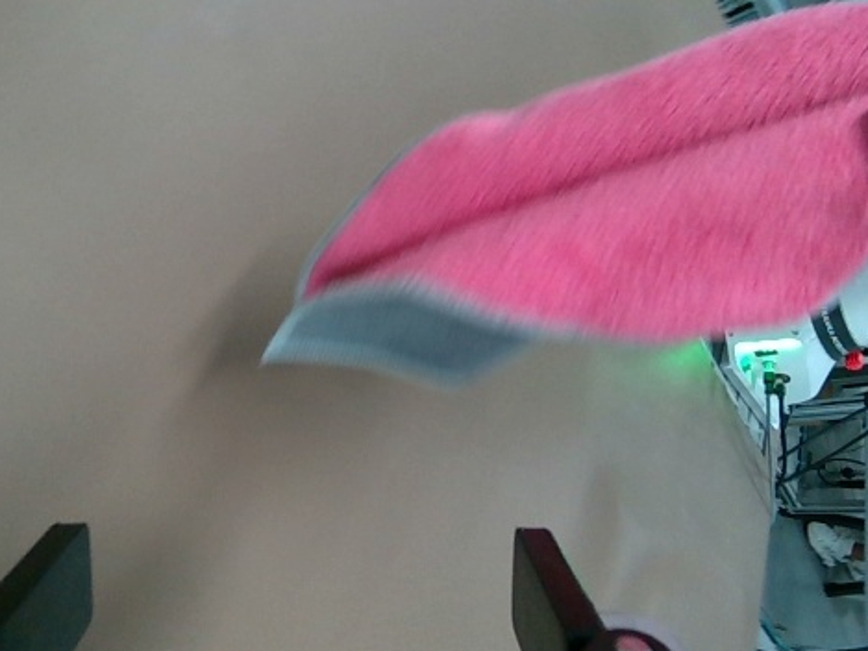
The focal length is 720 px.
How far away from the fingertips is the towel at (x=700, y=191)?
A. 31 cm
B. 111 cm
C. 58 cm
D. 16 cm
D. 16 cm

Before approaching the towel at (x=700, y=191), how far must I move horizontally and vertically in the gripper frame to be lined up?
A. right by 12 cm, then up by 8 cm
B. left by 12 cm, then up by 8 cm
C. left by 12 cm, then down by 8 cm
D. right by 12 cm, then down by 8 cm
A. right by 12 cm, then up by 8 cm

